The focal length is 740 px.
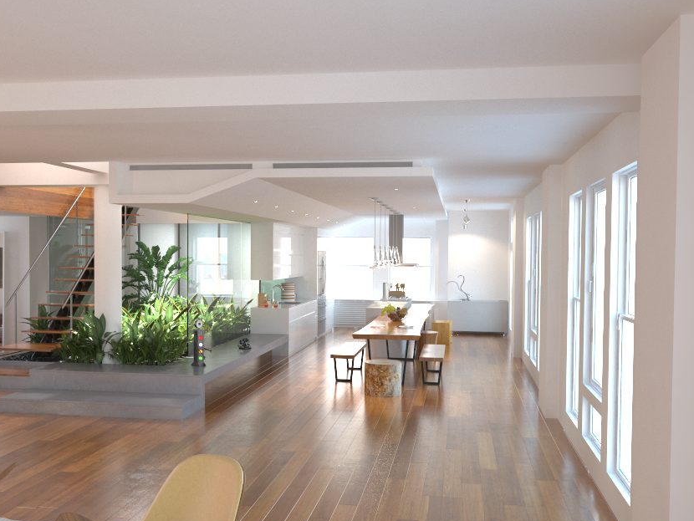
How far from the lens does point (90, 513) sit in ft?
16.1

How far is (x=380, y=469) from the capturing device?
5988 mm

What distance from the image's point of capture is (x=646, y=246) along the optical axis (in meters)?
3.76

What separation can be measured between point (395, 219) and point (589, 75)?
34.8 ft

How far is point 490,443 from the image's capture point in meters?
6.85

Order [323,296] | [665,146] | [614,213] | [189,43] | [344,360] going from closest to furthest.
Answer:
1. [665,146]
2. [189,43]
3. [614,213]
4. [344,360]
5. [323,296]

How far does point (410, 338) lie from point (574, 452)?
10.8 feet

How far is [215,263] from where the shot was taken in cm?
1084

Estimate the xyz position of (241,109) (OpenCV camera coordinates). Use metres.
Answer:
(-0.65, -0.92, 4.55)

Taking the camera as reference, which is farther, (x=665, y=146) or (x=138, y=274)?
(x=138, y=274)

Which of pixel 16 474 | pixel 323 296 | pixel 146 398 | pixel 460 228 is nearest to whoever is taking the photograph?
pixel 16 474

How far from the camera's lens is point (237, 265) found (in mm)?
11900

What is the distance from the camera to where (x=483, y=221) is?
651 inches

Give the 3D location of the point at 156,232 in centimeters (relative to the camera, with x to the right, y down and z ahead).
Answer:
(-349, -51, 1359)

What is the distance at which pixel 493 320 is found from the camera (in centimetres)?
1610

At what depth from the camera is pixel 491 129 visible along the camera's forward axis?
5.68 metres

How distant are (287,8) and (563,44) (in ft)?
4.69

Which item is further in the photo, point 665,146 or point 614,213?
point 614,213

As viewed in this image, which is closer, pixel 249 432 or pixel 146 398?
pixel 249 432

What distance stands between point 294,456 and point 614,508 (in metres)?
2.64

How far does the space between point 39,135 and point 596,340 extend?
194 inches

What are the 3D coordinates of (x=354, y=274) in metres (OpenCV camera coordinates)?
(0.17, 0.34, 17.62)

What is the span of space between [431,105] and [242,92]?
1114 mm
